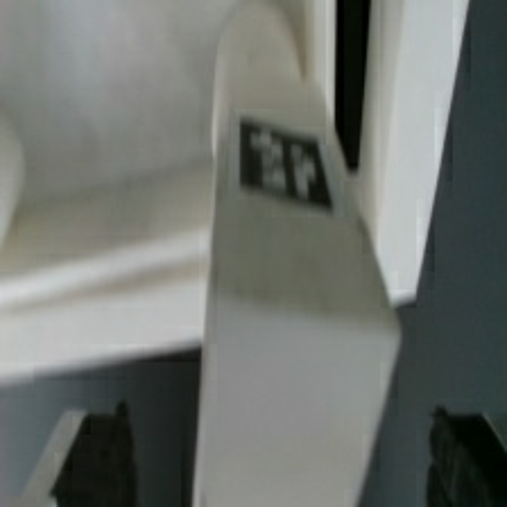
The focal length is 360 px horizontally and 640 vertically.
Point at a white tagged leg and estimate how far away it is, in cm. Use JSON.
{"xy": [290, 272], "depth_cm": 6.1}
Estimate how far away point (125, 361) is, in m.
0.21
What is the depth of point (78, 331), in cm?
16.2
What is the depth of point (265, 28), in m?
0.13
